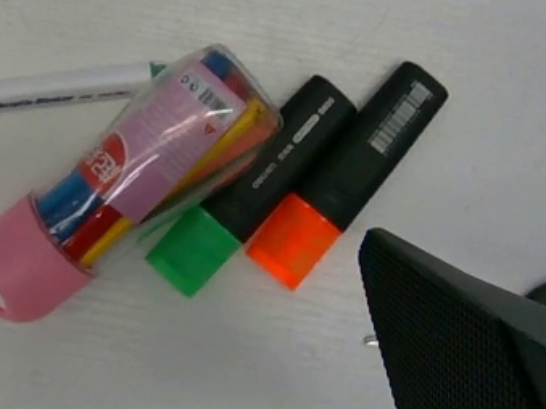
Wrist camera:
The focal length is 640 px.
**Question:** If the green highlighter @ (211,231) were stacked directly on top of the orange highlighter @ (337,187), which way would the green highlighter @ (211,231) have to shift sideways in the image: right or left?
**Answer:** right

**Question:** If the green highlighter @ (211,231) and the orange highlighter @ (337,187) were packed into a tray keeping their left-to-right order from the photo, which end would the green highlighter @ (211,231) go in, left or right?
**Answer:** left

